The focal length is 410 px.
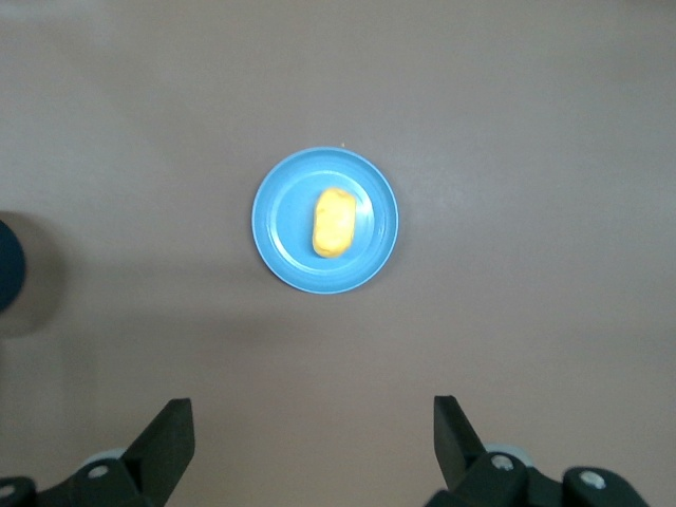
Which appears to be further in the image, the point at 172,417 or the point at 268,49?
the point at 268,49

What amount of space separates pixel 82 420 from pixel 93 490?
60.6 cm

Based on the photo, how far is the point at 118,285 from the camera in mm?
572

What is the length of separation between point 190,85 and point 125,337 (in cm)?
36.5

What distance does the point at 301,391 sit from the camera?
58.9cm

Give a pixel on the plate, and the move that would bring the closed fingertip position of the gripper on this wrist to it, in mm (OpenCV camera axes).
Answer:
(277,226), offset (-76, -99, 398)

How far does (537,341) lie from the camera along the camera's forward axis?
59.5 centimetres

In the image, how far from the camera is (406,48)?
0.560m

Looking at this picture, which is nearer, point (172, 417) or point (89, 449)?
point (172, 417)

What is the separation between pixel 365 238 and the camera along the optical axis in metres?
0.568

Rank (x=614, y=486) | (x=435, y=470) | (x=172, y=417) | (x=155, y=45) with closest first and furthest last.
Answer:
(x=614, y=486) → (x=172, y=417) → (x=155, y=45) → (x=435, y=470)

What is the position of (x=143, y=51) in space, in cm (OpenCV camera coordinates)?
(-26.8, -27.7, 54.9)

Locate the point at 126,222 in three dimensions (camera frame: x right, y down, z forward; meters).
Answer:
(-0.299, -0.046, 0.566)

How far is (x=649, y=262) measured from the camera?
59.2 centimetres

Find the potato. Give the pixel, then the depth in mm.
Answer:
(333, 222), 521 mm

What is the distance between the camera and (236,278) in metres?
0.576

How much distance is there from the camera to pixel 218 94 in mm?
557

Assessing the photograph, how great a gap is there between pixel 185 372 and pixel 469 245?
445mm

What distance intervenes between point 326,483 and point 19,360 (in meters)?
0.474
